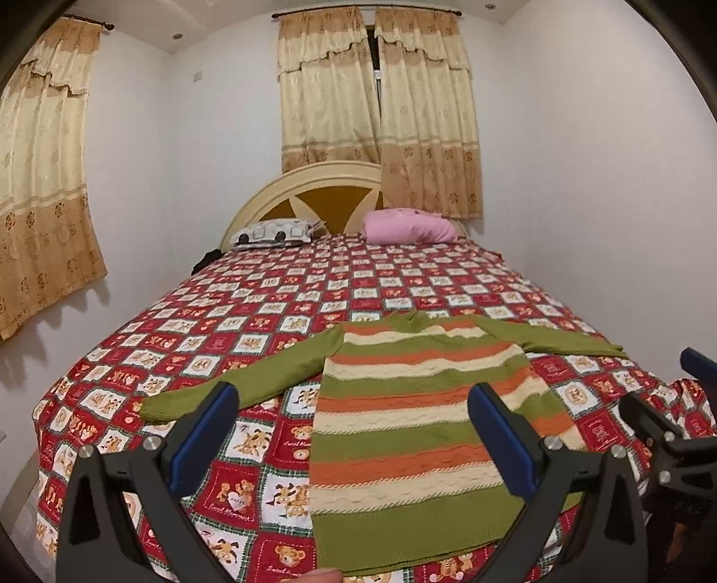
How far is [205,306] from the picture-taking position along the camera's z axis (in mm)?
763

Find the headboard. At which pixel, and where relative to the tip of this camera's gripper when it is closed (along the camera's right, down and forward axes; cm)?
[332, 193], offset (-12.1, -75.1, 152.1)

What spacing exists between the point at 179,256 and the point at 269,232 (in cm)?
97.6

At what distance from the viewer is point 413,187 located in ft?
5.24

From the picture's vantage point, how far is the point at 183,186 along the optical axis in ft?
5.45

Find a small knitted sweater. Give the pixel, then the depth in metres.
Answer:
(403,431), 0.311 metres

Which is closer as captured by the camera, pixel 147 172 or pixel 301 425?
pixel 301 425

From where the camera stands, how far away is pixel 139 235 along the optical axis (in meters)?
1.45

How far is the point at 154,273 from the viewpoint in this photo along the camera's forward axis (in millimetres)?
1647

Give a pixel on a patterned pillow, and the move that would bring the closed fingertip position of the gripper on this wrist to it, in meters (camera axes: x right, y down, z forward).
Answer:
(274, 231), offset (-0.439, -0.456, 1.351)

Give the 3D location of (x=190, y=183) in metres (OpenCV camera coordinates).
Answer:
(-1.205, -0.919, 1.657)

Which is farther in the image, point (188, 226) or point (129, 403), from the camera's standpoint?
point (188, 226)

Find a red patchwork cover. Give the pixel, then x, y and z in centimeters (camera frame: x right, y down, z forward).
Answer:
(269, 314), at (-20.7, 2.3, 67.6)

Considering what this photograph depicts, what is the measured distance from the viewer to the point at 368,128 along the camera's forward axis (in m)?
1.48

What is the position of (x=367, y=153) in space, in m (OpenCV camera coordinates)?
(0.106, -0.978, 1.568)

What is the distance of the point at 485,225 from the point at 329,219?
3.568 feet

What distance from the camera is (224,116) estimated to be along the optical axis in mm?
1479

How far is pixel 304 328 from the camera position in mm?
608

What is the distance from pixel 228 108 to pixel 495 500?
7.539 ft

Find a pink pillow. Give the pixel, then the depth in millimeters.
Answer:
(408, 227), 1322 millimeters

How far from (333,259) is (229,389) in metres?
1.08

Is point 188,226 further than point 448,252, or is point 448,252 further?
point 188,226
